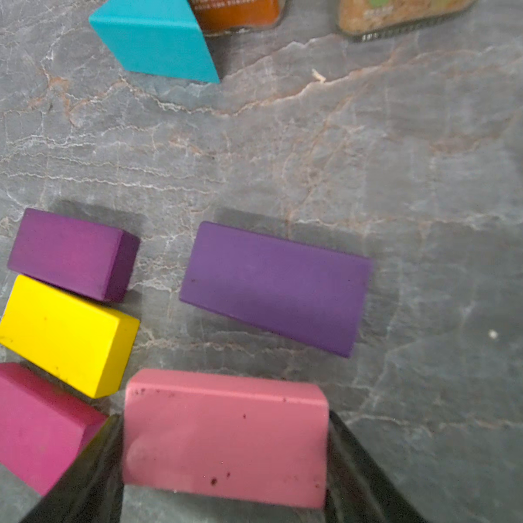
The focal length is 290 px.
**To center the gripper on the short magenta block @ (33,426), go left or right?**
left

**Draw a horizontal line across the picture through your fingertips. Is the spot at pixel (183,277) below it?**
no

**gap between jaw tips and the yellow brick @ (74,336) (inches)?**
2.7

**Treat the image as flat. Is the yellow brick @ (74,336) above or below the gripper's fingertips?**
above

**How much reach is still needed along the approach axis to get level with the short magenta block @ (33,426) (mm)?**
14

